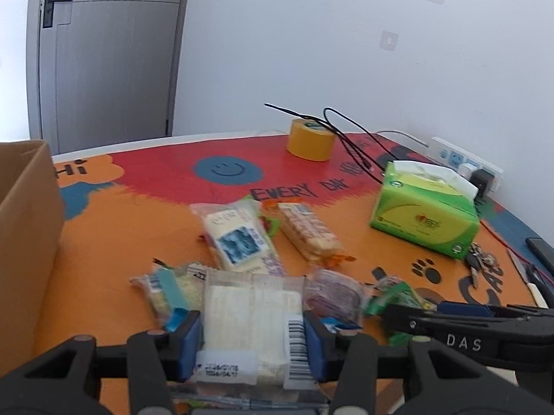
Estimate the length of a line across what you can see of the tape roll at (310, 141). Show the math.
True size ≈ 7.5 cm
Edge pixels: (289, 135), (332, 146)
Size in pixels = √((332 - 289)² + (146 - 135)²) = 44 px
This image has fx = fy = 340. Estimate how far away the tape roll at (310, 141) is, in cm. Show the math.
Depth = focal length · true size / size in pixels = 340 · 7.5 / 44 = 58.0 cm
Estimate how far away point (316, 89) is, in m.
1.002
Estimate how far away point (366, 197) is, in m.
0.469
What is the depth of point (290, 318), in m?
0.148
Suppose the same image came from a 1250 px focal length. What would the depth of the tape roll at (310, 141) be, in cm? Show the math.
Depth = focal length · true size / size in pixels = 1250 · 7.5 / 44 = 213.1 cm
